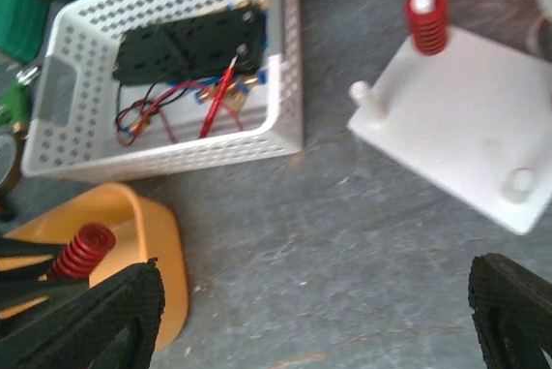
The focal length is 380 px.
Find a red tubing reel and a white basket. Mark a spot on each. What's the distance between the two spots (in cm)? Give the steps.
Red tubing reel: pixel (93, 242), depth: about 27.6 cm
White basket: pixel (71, 144), depth: about 42.2 cm
Offset in the image plane: about 13.0 cm
Depth offset = 42.2 - 27.6 = 14.6 cm
Straight-line distance = sqrt(offset in the image plane^2 + depth offset^2) = sqrt(13.0^2 + 14.6^2) = 19.5 cm
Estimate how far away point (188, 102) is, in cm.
42.5
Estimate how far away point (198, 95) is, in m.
0.410
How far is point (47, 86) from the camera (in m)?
0.408
